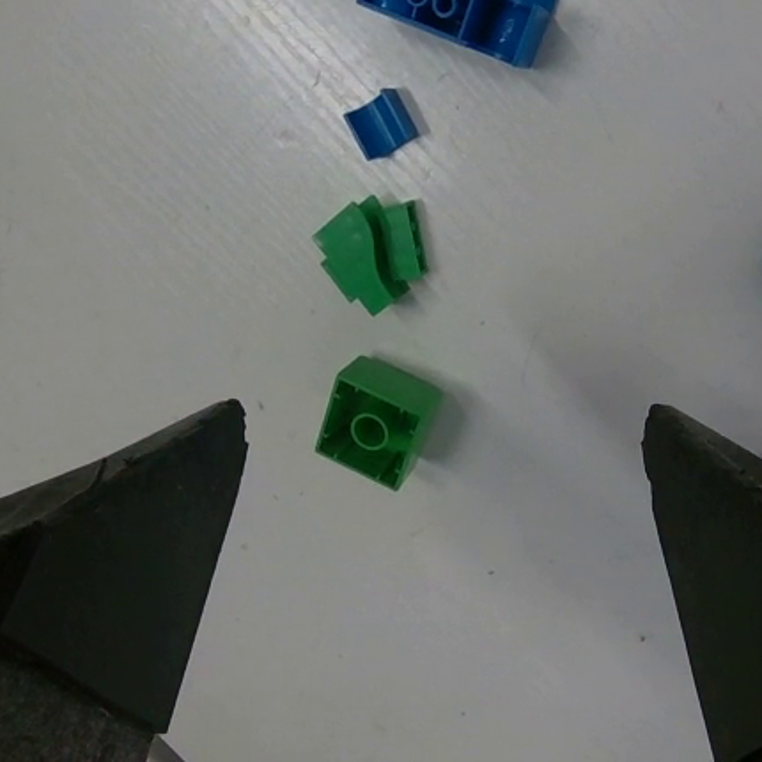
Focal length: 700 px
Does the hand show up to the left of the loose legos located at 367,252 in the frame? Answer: no
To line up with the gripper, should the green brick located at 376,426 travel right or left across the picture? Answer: right
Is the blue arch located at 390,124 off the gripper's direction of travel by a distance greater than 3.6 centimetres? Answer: no
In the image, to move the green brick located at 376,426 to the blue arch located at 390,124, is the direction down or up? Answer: up
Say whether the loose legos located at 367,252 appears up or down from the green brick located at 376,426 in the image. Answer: up
